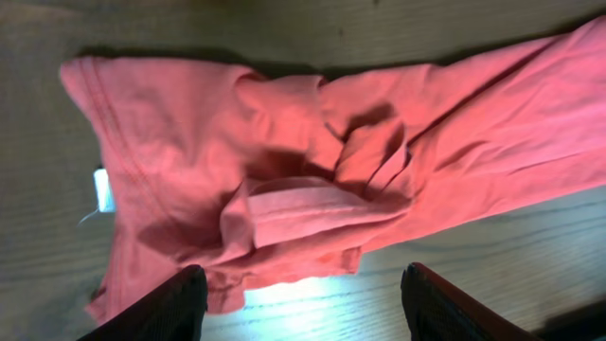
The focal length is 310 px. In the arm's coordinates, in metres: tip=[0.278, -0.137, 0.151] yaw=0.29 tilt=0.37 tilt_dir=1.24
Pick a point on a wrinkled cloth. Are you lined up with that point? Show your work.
Wrinkled cloth: pixel (280, 174)
Spot straight below the gripper: (264, 192)
Gap right in the image ~ 0.015 m
Gap up in the image ~ 0.008 m
Image right, in the arm's axes = (cos(yaw), sin(yaw)) = (cos(0.29), sin(0.29)) = (0.958, 0.286)
Image up, in the arm's axes = (-sin(yaw), cos(yaw)) = (-0.286, 0.958)
Move = gap right * image right + gap up * image up = 0.015 * (0.958, 0.286) + 0.008 * (-0.286, 0.958) = (0.012, 0.012) m
Target = tip + move = (0.278, -0.137) + (0.012, 0.012) = (0.290, -0.125) m
Distance to move = sqrt(0.012**2 + 0.012**2) = 0.017 m
Lined up (within 0.02 m)? 0.017 < 0.02, so yes
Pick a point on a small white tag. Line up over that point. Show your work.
Small white tag: pixel (106, 204)
Spot straight below the gripper: (264, 192)
Gap right in the image ~ -0.114 m
Gap up in the image ~ -0.013 m
Image right, in the arm's axes = (cos(yaw), sin(yaw)) = (cos(0.29), sin(0.29)) = (0.958, 0.286)
Image up, in the arm's axes = (-sin(yaw), cos(yaw)) = (-0.286, 0.958)
Move = gap right * image right + gap up * image up = -0.114 * (0.958, 0.286) + (-0.013) * (-0.286, 0.958) = (-0.105, -0.045) m
Target = tip + move = (0.278, -0.137) + (-0.105, -0.045) = (0.173, -0.182) m
Distance to move = sqrt((-0.105)**2 + (-0.045)**2) = 0.114 m
Lined up before the move (within 0.02 m)? 0.114 >= 0.02, so no
